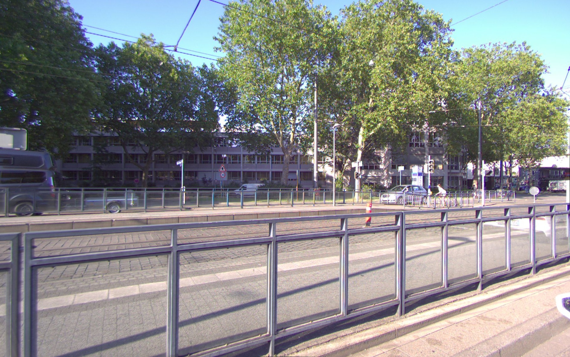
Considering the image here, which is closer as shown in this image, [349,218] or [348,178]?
[349,218]

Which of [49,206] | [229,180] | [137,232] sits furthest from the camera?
[229,180]

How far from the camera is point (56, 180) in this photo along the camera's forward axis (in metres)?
12.2

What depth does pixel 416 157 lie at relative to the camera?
5548 centimetres

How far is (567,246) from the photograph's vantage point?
4.99 meters

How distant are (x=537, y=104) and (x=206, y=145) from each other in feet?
166

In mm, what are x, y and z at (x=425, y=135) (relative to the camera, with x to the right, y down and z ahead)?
(26262, -8226, 55489)

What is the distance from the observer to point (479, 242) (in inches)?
237

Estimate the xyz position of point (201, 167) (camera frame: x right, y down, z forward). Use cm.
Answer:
(-1618, -230, 5537)

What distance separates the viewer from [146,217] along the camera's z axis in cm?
966

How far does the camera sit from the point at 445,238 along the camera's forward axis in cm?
637

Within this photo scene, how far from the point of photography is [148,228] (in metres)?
9.34

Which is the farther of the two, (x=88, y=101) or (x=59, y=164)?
(x=88, y=101)

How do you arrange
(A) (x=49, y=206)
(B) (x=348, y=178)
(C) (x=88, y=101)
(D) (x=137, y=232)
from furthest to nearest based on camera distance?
1. (B) (x=348, y=178)
2. (C) (x=88, y=101)
3. (A) (x=49, y=206)
4. (D) (x=137, y=232)

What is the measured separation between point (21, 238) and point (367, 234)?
928 centimetres

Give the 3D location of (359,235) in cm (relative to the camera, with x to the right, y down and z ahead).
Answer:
(214, 154, 861)

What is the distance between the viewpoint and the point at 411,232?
9076 millimetres

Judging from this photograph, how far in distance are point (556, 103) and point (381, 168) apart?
26960 millimetres

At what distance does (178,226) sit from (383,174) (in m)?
52.1

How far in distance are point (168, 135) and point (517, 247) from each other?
41.7 meters

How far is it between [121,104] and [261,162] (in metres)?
25.6

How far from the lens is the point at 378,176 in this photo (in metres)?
58.0

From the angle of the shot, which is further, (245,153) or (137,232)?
(245,153)
